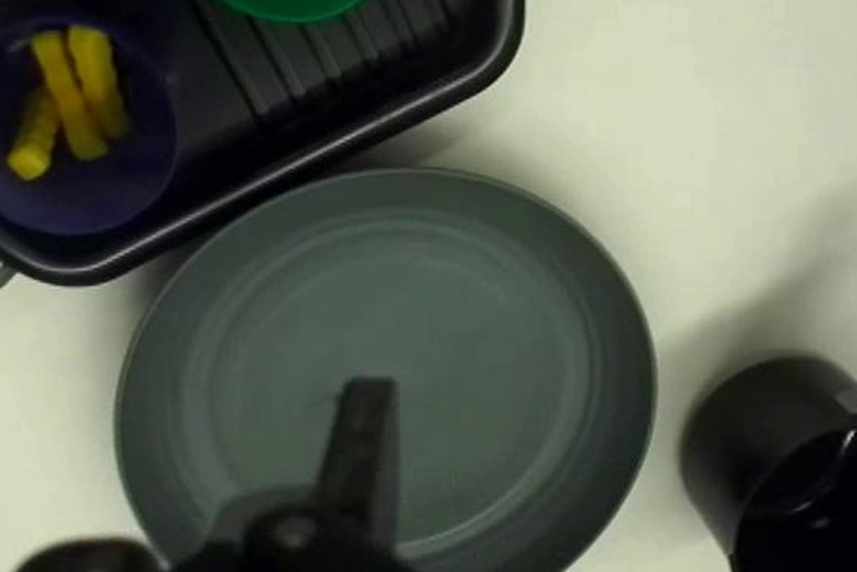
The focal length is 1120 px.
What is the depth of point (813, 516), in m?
0.598
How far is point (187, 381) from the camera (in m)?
0.512
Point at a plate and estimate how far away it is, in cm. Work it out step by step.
Pixel: (416, 277)
Edge pixels: (130, 348), (653, 401)
Size in the image = sqrt((653 - 130)^2 + (401 - 348)^2) = 526 px
Physical size: about 24.4 cm
Distance from the camera = focal length * physical size / size in the image = 1120 * 24.4 / 526 = 52.0 cm
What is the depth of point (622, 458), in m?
0.556
